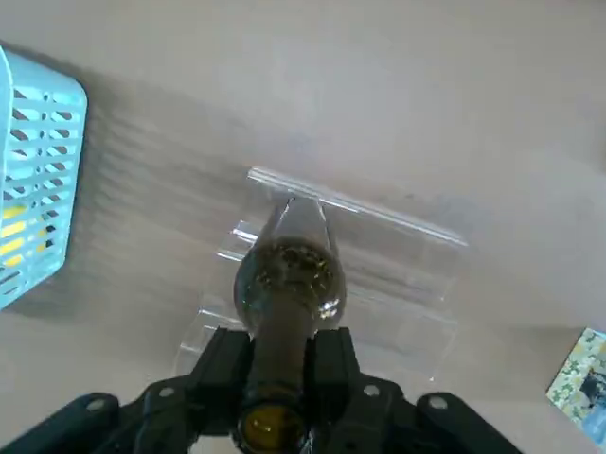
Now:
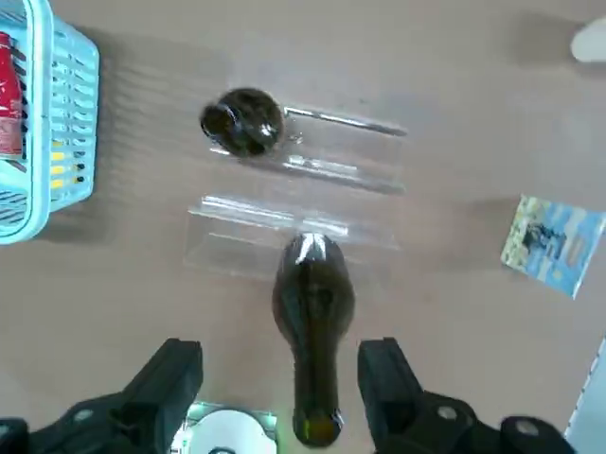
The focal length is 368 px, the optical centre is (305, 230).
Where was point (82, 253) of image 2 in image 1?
[46, 329]
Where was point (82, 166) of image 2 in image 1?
[53, 236]
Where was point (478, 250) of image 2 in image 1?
[522, 380]
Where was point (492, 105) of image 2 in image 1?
[573, 221]
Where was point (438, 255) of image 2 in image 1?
[474, 381]
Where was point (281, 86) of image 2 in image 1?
[317, 166]
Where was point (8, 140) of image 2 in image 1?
out of view
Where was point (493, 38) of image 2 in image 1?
[592, 142]
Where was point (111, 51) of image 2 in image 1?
[103, 95]
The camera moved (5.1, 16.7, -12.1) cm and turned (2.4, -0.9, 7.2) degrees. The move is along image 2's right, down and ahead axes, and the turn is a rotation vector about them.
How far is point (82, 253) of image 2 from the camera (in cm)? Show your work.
In image 1: (46, 329)
Lens distortion: small
Without the rotation = (46, 329) rotated by (-2.4, 0.9, -7.2) degrees = (66, 376)
Disparity in y = 376 - 253 = 123 px
Pixels from centre = 376 - 230 = 146 px
Depth = (focal length * move down - pixels from centre * move ahead) / disparity = (368 * 16.7 - 146 * (-12.1)) / 123 = (6145.6 - (-1766.6)) / 123 = 7912.2 / 123 = 64.3 cm
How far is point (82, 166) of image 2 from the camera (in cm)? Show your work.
In image 1: (53, 236)
Lens distortion: small
Without the rotation = (53, 236) rotated by (-2.4, 0.9, -7.2) degrees = (64, 282)
Disparity in y = 282 - 166 = 116 px
Pixels from centre = 282 - 230 = 52 px
Depth = (focal length * move down - pixels from centre * move ahead) / disparity = (368 * 16.7 - 52 * (-12.1)) / 116 = (6145.6 - (-629.2)) / 116 = 6774.8 / 116 = 58.4 cm
